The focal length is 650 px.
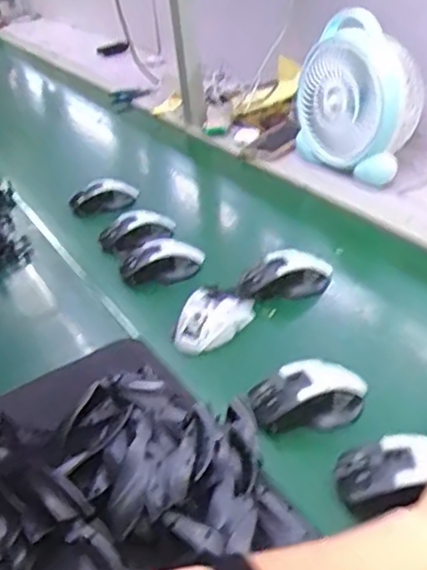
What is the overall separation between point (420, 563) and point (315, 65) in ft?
3.03

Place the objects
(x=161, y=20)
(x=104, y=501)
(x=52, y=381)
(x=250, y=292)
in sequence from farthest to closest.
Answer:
1. (x=161, y=20)
2. (x=250, y=292)
3. (x=52, y=381)
4. (x=104, y=501)

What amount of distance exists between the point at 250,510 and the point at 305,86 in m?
0.83

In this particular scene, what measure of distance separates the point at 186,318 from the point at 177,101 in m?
0.96

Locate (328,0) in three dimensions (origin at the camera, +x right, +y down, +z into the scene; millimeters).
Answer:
(237, -586, 1319)

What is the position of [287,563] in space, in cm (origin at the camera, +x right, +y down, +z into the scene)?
(3.7, 13.8, 33.2)

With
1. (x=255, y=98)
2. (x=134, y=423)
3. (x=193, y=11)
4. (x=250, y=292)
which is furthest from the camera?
(x=255, y=98)

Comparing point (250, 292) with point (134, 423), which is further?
point (250, 292)

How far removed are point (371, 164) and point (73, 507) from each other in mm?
749

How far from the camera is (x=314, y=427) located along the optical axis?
63.0 centimetres

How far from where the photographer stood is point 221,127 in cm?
142.5

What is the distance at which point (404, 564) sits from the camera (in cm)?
32.9

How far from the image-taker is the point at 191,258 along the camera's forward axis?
0.90 meters

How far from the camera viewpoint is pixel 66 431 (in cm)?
62.6

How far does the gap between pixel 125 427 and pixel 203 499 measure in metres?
0.11

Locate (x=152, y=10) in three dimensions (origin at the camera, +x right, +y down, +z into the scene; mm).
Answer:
(-205, -926, 2150)

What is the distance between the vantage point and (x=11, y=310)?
0.87 m

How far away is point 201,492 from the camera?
1.757 ft

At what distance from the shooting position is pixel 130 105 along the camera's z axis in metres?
1.77

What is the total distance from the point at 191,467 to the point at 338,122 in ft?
2.35

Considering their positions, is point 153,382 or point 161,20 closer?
point 153,382

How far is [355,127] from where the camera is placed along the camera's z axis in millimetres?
1056
